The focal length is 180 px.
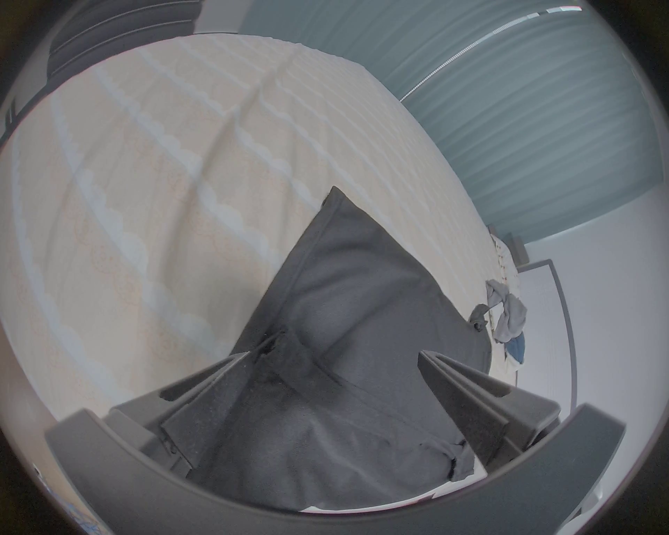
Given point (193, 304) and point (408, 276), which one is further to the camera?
point (408, 276)

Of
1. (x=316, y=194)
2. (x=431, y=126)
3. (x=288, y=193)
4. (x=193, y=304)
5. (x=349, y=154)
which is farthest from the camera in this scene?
(x=431, y=126)

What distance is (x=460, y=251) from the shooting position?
437 mm

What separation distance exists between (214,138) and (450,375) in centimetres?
24.3

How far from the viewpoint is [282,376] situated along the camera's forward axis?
10.9 centimetres

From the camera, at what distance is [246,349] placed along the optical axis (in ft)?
0.344

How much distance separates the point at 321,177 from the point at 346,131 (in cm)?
14.9

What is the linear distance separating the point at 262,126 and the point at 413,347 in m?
0.314

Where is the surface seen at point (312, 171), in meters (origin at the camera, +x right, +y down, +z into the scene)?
(-0.023, -0.107, 0.187)

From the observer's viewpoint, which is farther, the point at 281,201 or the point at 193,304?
the point at 281,201

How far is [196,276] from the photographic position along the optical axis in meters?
0.101

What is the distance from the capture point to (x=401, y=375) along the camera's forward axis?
0.176m

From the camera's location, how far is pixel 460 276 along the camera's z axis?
1.239ft

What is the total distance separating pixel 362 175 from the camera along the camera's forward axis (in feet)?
0.798

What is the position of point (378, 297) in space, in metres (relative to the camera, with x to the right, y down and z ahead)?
(0.046, 0.031, 0.182)

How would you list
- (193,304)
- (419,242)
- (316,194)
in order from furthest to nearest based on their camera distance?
(419,242) > (316,194) > (193,304)

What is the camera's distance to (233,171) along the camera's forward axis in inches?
5.25

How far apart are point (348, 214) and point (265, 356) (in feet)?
0.496

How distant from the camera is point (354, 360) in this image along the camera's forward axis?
0.146m

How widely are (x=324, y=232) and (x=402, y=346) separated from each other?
15.2 cm

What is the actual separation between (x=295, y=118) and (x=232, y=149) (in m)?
0.120

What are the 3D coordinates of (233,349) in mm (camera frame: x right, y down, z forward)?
(-64, 53, 102)

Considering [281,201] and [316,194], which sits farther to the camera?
[316,194]
